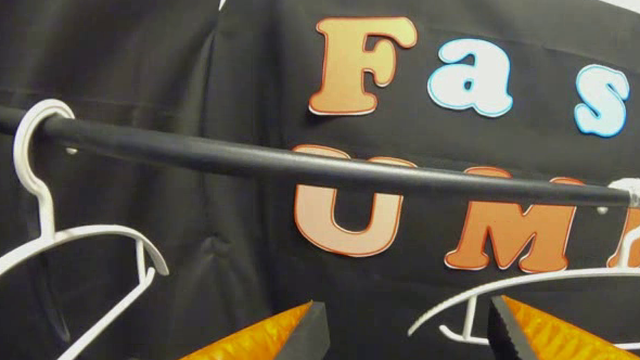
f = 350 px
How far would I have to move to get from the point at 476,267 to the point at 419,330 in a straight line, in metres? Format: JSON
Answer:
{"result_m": 0.264}
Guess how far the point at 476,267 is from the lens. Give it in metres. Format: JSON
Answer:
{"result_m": 0.788}
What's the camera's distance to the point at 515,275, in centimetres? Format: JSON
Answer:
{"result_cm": 75.7}
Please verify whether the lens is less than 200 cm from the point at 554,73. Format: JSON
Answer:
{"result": true}
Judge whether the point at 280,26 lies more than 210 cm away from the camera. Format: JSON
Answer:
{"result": false}
